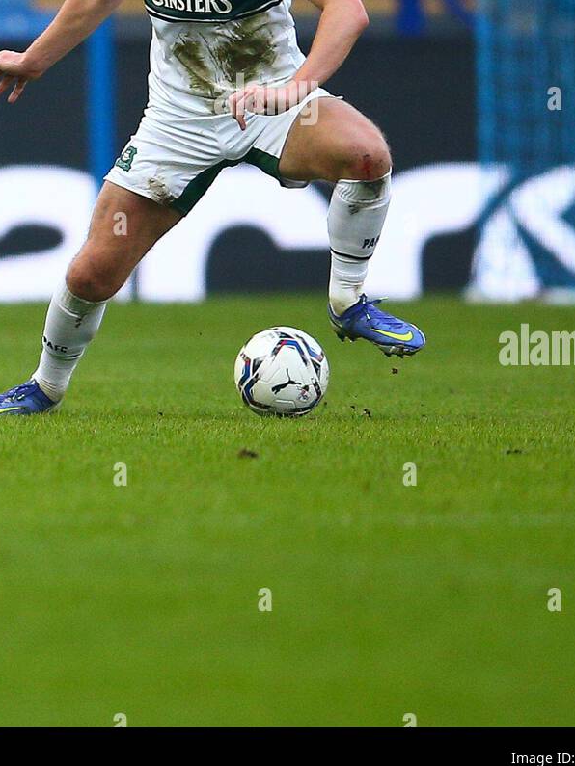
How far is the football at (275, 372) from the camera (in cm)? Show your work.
Endpoints: (233, 372), (329, 372)
Actual size ≈ 26.8 cm
Size in pixels = 329 - 233 = 96 px
Focal length ≈ 2150 px
Distance from the camera = focal length · actual size / size in pixels = 2150 · 26.8 / 96 = 600.2 cm
